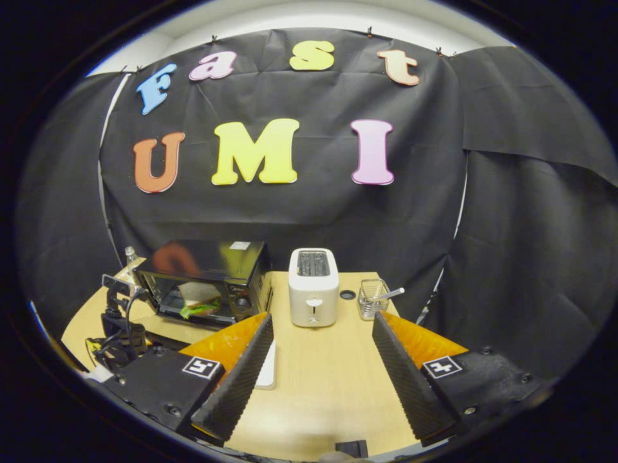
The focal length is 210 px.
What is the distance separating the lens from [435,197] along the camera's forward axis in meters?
0.733

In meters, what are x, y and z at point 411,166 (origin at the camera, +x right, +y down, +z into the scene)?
(0.403, -0.297, 0.709)

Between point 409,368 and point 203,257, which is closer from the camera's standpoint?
point 409,368

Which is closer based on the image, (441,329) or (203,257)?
(203,257)

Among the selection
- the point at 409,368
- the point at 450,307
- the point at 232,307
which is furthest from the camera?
the point at 450,307

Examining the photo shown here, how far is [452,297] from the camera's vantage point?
2.361 feet

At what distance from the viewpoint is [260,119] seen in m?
0.695

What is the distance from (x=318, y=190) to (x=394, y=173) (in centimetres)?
30.7

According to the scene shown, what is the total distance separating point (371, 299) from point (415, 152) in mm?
648

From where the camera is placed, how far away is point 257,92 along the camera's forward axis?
2.124 feet

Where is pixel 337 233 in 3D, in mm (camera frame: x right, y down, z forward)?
(109, 7, 803)

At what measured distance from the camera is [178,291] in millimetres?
513

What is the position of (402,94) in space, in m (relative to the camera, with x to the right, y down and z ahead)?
(0.382, -0.656, 0.607)

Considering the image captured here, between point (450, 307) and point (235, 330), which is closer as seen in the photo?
point (235, 330)

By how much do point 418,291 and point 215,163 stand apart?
1.135 metres

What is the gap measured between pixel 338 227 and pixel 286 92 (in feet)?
2.205

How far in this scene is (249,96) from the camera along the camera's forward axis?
2.146ft

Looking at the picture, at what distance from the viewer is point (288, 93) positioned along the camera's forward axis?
651mm

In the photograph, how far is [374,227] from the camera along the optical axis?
0.791m

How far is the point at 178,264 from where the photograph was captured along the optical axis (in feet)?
1.404

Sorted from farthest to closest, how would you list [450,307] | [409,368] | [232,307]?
[450,307] → [232,307] → [409,368]

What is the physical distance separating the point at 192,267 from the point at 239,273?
128mm

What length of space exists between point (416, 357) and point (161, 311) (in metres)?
0.610
